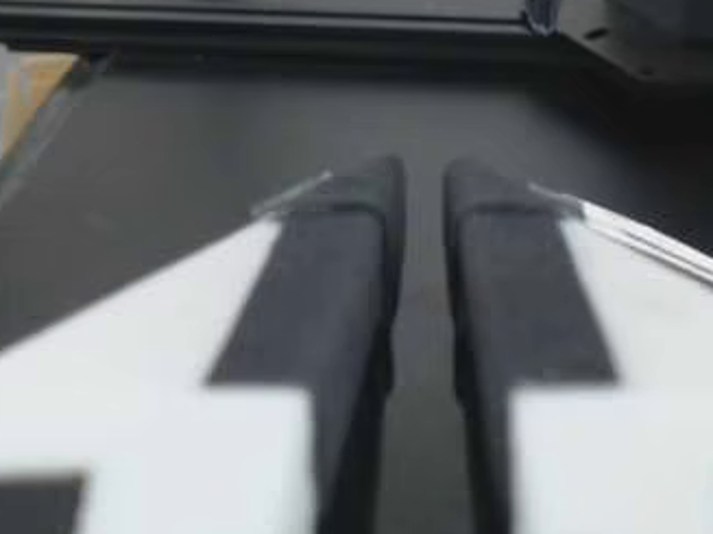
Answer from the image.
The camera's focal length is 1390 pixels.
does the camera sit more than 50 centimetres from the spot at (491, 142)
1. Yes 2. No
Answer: 1
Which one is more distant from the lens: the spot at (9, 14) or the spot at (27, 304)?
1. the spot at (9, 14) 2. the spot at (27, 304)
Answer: 1
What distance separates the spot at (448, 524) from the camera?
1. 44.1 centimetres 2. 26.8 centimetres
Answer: 1
